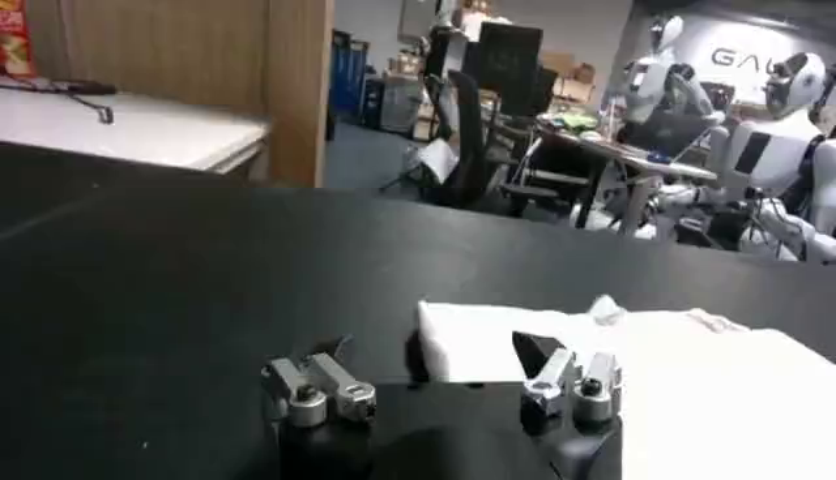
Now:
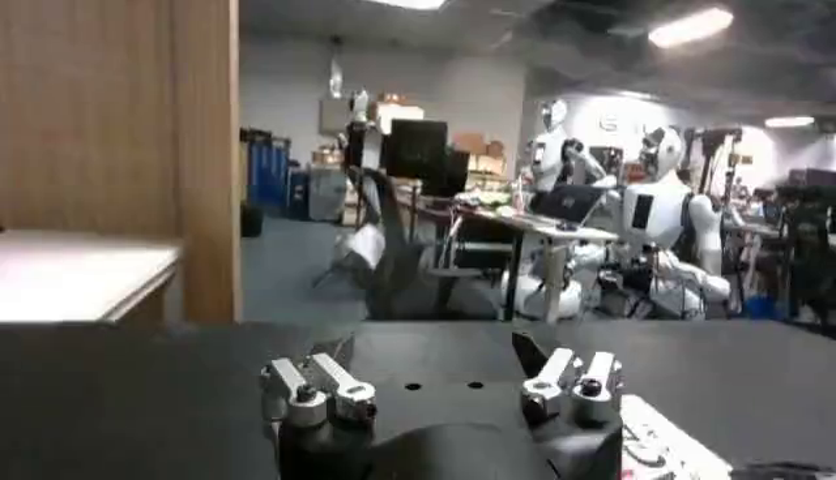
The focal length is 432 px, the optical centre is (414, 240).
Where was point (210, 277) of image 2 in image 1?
[293, 158]
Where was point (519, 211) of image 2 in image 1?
[606, 138]
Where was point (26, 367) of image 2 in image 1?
[149, 192]
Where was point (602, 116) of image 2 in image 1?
[717, 47]
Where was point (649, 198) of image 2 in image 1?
[765, 138]
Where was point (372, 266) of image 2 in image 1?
[441, 180]
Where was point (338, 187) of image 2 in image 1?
[413, 97]
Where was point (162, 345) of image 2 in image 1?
[261, 195]
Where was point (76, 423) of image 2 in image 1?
[195, 240]
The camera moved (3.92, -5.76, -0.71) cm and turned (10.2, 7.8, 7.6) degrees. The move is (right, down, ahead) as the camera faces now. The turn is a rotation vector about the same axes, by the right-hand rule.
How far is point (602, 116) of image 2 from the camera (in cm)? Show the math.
In image 1: (717, 47)
Lens distortion: small
With the camera's turn undone = (717, 47) rotated by (-10.2, -7.8, -7.6) degrees = (602, 115)
Shift in y = 115 − 116 = -1 px, too small to triangulate
Depth by eye ≈ 632.1 cm
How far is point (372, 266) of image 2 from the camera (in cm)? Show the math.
In image 1: (441, 180)
Lens distortion: small
With the camera's turn undone = (441, 180) rotated by (-10.2, -7.8, -7.6) degrees = (379, 258)
Shift in y = 258 − 266 = -8 px, too small to triangulate
Depth by eye ≈ 348.4 cm
